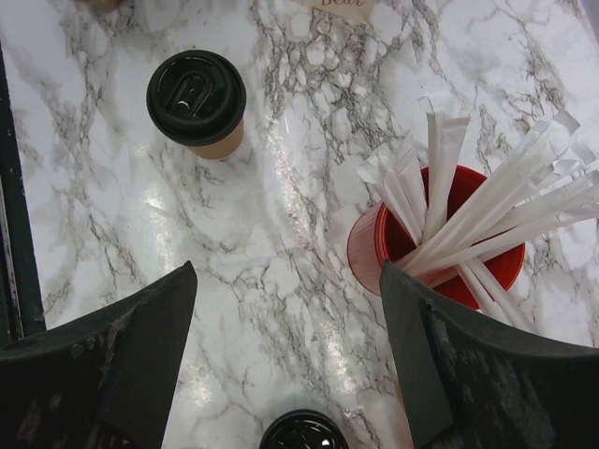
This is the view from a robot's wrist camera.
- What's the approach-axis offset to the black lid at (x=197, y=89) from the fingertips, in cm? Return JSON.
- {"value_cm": 22}
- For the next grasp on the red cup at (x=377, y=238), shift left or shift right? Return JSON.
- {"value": "right"}
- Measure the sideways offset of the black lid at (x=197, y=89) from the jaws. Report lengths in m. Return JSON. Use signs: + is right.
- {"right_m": -0.08}
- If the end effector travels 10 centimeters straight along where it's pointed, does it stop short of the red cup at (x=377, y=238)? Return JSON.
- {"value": false}
